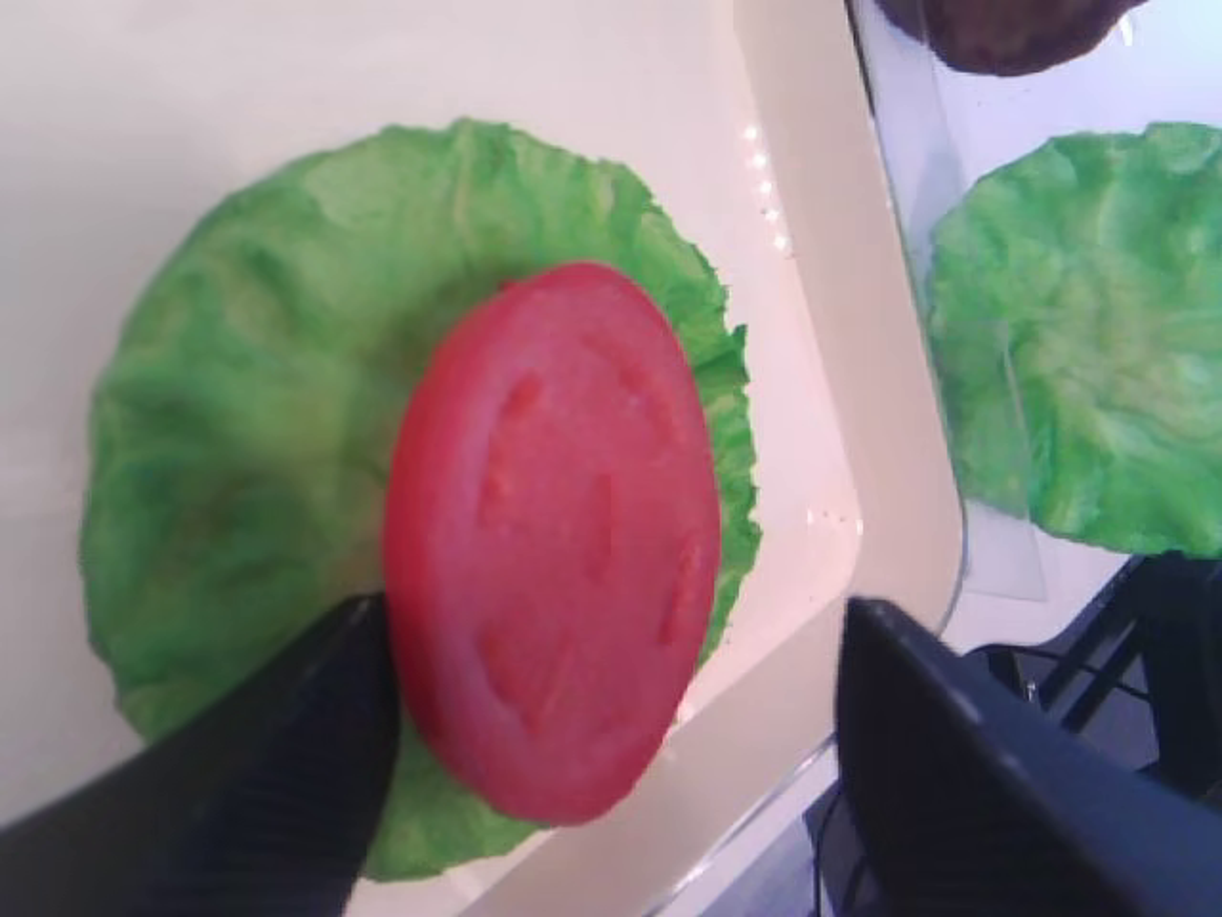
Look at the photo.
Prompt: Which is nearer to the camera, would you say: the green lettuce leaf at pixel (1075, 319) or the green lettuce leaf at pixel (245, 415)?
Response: the green lettuce leaf at pixel (245, 415)

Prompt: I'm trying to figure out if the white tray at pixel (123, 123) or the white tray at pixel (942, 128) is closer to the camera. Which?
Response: the white tray at pixel (123, 123)

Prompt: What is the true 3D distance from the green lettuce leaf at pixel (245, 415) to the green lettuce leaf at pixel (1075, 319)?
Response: around 21.2 cm

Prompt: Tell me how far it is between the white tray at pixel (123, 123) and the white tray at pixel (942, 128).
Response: around 21.1 cm

